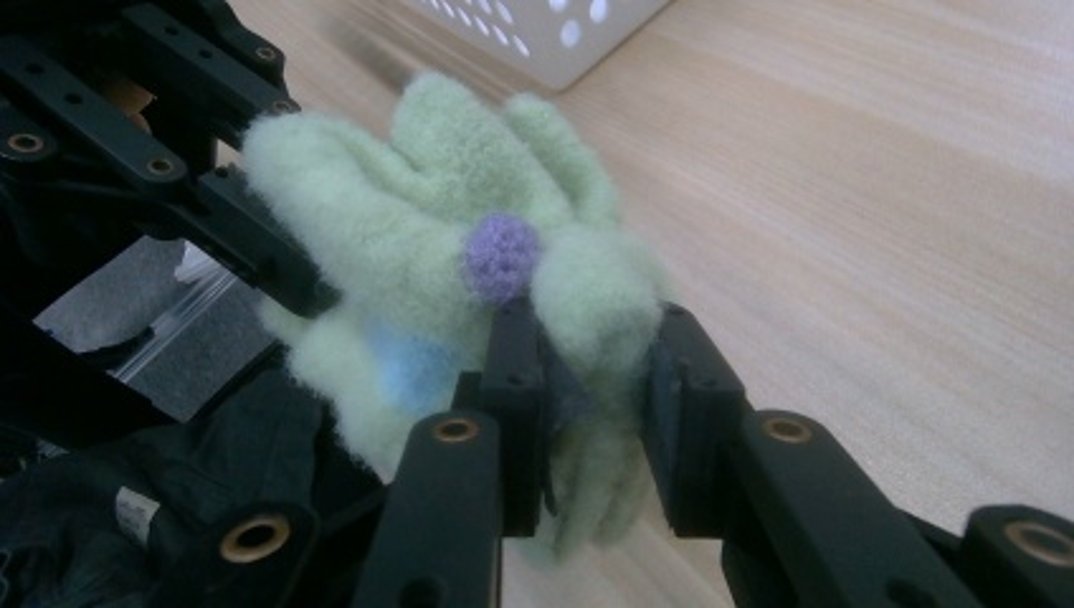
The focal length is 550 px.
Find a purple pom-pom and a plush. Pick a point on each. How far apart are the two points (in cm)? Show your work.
Purple pom-pom: pixel (502, 254), depth ≈ 9.0 cm
Plush: pixel (452, 219), depth ≈ 9.9 cm
Offset across the image ≈ 1.2 cm
Depth offset = 9.9 - 9.0 = 0.9 cm
Distance = √(offset across the image² + depth offset²) = √(1.2² + 0.9²) = 1.5 cm
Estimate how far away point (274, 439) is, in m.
0.296
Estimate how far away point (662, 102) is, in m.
0.206
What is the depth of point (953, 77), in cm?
16.7
